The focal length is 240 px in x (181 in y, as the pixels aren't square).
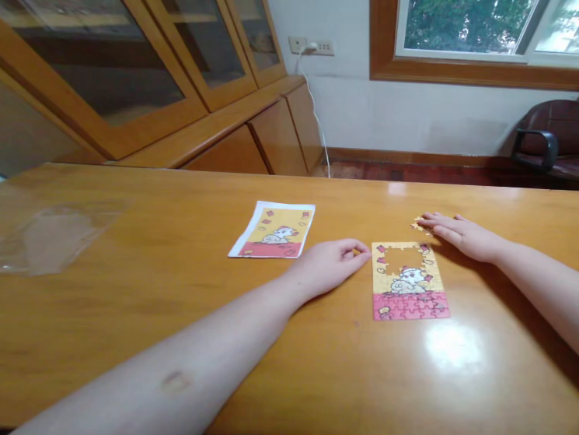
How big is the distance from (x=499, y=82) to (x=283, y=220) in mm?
1712

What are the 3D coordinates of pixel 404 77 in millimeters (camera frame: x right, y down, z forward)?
(627, -1098, 1224)

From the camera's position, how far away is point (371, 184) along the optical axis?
532 mm

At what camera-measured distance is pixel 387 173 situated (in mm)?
1728

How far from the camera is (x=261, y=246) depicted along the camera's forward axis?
17.78 inches

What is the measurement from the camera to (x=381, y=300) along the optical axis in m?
0.33

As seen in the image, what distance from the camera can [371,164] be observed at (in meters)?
1.82

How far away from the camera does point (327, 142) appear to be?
1691 mm

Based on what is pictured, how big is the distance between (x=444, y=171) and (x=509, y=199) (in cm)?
139.9

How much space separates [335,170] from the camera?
1880mm

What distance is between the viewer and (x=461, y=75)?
1.08 meters

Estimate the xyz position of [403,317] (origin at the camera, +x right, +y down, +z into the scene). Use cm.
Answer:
(14.2, 17.5, 29.9)

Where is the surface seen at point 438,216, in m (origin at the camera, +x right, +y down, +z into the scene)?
(0.266, 0.000, 0.396)

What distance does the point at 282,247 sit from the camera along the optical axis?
1.439 ft

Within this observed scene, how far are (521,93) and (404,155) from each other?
0.95 metres

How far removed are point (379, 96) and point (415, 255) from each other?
5.029 ft

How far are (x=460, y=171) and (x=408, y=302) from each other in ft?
5.74

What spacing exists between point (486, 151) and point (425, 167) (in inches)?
19.59
